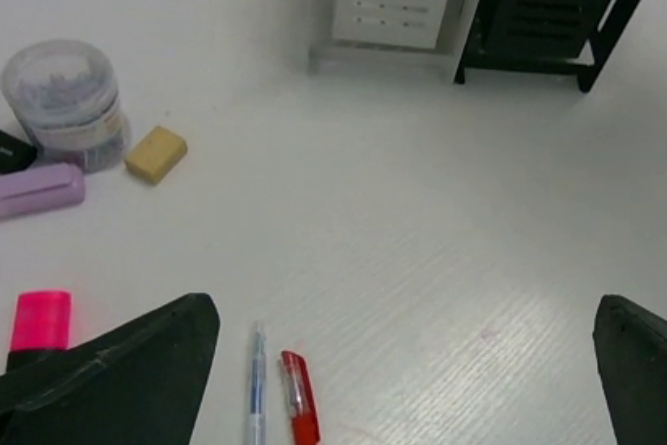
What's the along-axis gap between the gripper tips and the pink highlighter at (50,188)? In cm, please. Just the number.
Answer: 16.9
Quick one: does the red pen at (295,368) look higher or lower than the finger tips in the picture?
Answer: lower
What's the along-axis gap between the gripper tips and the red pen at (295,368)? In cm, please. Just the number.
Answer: 8.0
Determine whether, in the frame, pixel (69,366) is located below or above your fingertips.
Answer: below
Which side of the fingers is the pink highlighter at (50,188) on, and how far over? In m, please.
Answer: 0.211 left
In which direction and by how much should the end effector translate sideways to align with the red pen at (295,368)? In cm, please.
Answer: 6.5 left
